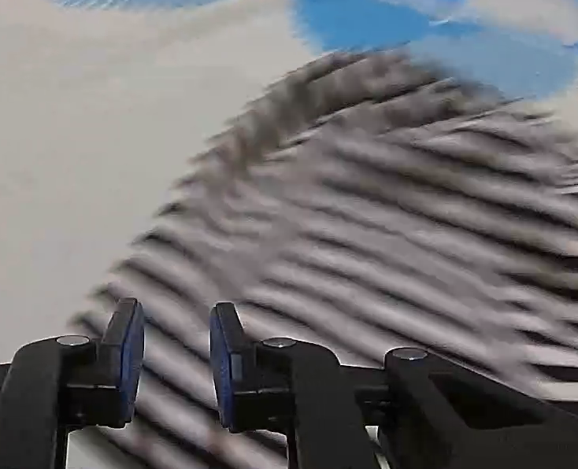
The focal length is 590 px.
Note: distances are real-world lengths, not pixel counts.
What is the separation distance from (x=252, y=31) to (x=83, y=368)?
38.3 centimetres

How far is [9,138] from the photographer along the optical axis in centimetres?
32.7

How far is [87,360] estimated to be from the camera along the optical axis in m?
0.094

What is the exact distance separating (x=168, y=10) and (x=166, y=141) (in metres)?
0.174

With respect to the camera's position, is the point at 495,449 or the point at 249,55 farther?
the point at 249,55

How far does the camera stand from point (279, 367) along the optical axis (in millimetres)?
98

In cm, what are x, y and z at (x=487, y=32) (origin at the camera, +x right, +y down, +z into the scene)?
(17.5, -16.5, 46.5)

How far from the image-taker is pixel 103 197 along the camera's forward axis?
0.298 meters

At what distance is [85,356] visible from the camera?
9.4 cm

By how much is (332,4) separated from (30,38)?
0.252 m

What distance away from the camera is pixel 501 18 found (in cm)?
48.6

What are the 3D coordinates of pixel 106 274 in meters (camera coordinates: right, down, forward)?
(-0.083, 0.019, 0.262)

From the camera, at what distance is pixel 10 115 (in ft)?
1.128

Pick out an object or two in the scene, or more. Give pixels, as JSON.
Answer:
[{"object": "garment", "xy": [460, 216]}]

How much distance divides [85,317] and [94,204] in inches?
2.87

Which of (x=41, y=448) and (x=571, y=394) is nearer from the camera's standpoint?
(x=41, y=448)

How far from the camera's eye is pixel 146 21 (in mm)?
437

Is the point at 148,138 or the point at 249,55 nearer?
the point at 148,138
